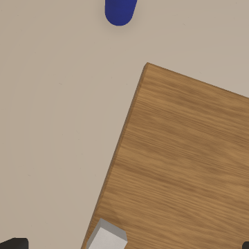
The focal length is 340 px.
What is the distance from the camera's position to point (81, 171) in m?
1.062

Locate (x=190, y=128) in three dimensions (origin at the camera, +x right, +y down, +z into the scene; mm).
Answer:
(63, 4, 327)

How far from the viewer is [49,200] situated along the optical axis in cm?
105.7

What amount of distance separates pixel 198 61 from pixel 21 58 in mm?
560

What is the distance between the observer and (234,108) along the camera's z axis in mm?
329

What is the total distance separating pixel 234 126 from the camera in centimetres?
33.0

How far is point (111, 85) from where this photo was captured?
1063mm

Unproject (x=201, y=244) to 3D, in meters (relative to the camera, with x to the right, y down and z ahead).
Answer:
(0.075, 0.116, 0.330)

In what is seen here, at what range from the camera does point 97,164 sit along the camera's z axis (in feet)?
3.494

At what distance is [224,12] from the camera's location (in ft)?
3.552

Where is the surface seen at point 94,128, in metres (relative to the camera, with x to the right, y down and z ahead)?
(-0.096, 0.012, 1.062)

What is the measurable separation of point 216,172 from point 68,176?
78.6 cm

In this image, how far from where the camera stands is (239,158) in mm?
331

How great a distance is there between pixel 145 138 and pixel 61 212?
813 mm

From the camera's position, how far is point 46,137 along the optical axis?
41.43 inches
